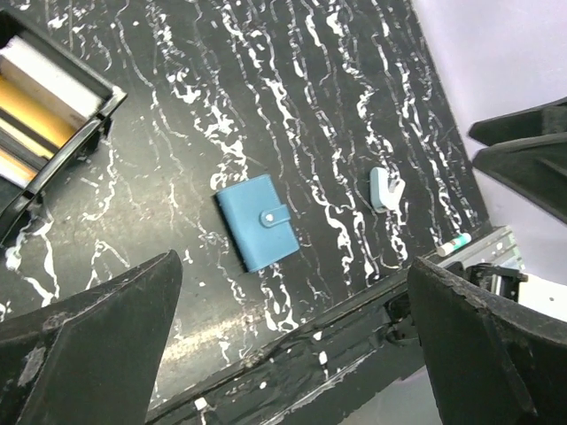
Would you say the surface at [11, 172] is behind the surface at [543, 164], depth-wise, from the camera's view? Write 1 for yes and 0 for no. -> 1
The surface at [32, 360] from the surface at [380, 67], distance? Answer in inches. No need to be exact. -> ~27 inches
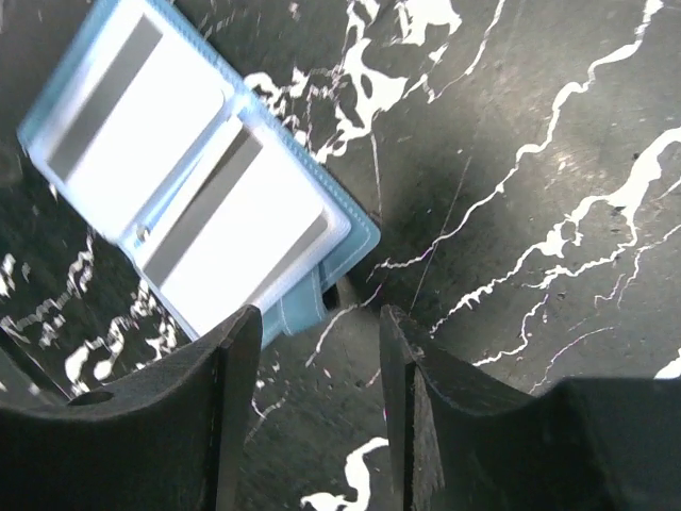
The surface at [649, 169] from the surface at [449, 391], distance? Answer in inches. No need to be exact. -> ~5 inches
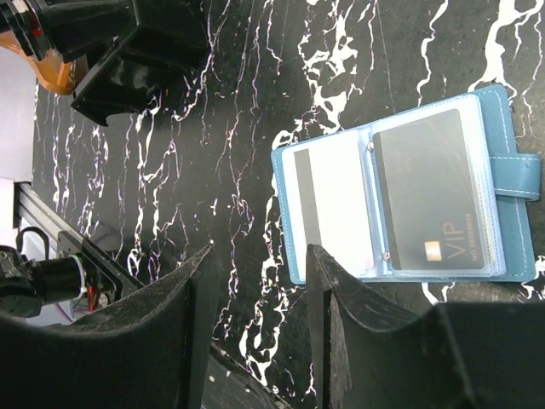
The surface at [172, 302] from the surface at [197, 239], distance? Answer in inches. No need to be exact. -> ~11 inches
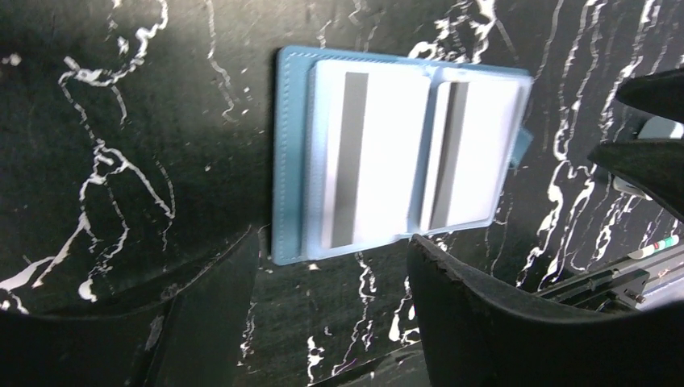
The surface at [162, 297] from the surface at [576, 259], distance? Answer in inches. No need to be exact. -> ~15 inches
